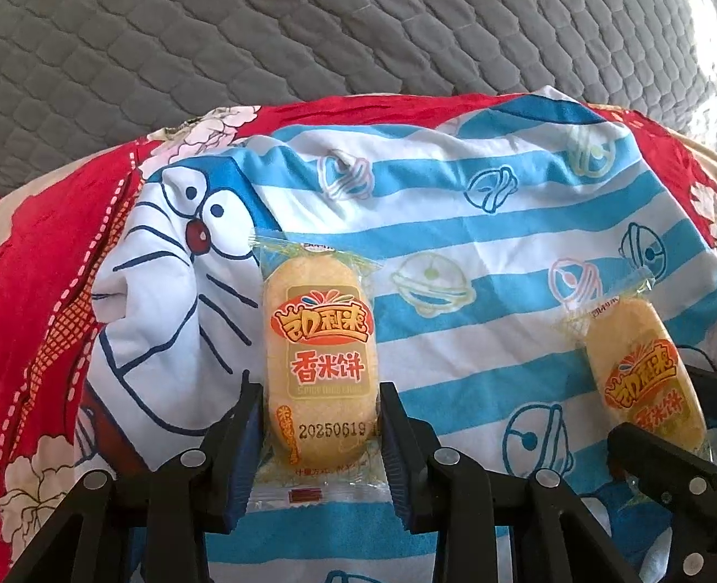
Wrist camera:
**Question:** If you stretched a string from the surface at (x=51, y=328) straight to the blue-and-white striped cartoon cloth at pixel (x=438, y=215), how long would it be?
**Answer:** Around 242 mm.

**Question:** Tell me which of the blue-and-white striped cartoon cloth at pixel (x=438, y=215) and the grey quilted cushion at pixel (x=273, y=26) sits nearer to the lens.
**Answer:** The blue-and-white striped cartoon cloth.

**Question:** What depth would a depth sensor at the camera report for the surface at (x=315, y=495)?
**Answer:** Around 110 mm.

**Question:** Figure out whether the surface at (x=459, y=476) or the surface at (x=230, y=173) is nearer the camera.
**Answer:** The surface at (x=459, y=476).

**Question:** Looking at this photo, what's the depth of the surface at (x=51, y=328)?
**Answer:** Around 141 mm.

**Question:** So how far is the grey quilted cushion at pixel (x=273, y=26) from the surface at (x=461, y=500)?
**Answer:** Around 413 mm.

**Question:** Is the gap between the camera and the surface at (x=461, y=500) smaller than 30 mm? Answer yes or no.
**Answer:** No.

